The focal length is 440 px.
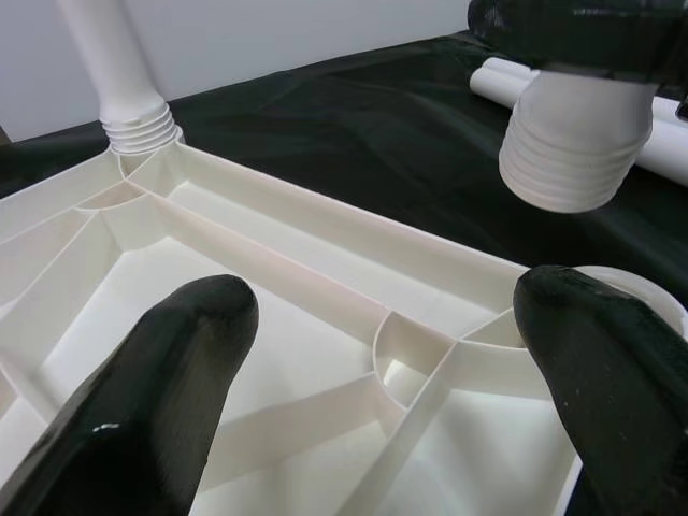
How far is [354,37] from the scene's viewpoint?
1.735 feet

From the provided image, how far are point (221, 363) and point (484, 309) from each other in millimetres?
164

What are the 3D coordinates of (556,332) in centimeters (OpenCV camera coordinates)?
(4.0, 1.4, 8.6)

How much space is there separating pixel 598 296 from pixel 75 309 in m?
0.26

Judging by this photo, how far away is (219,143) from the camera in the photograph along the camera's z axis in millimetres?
373

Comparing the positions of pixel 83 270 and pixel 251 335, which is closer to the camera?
pixel 251 335

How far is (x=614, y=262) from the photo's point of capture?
0.819ft

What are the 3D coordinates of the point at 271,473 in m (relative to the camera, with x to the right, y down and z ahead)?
(-0.031, 0.083, 0.169)

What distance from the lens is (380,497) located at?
151mm

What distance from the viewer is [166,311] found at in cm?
7.5

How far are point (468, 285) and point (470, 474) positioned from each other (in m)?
0.09

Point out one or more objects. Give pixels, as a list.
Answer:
- corner socket (634, 291)

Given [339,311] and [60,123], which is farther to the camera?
[60,123]

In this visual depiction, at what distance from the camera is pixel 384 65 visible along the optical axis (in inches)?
19.48

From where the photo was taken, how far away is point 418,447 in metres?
0.16

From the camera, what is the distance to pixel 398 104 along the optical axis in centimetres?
41.5

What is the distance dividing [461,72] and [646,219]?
26.8 centimetres
